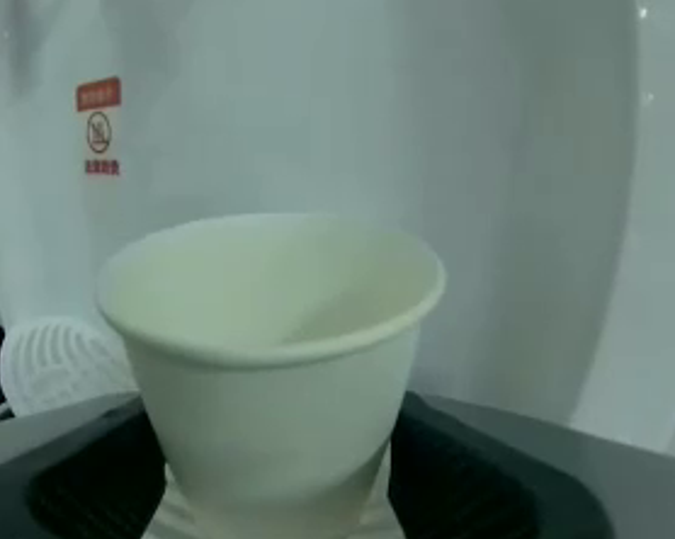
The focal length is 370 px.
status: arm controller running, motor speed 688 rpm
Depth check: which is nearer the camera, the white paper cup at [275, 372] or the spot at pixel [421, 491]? In this photo, of the white paper cup at [275, 372] and the spot at pixel [421, 491], the one closer to the camera is the white paper cup at [275, 372].
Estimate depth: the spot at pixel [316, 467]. From the lens, the spot at pixel [316, 467] is about 7.2 centimeters away.
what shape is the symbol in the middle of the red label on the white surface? a circle with a slash
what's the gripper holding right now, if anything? it has a plain white cup between its dark fingers.
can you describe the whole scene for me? a white cup sits between two dark gripper fingers in the middle of the view. behind it is a smooth, shiny white surface with a small red label on the upper left. there's also a white piece with curved slots at the lower left.
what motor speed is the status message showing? the motor speed is 688 rpm.
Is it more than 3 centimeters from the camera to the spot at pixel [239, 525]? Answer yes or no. Yes.
